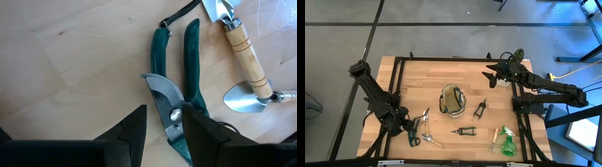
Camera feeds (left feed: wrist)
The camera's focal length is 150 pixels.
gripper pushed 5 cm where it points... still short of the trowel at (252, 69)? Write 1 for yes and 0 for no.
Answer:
1
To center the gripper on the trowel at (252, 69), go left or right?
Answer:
right
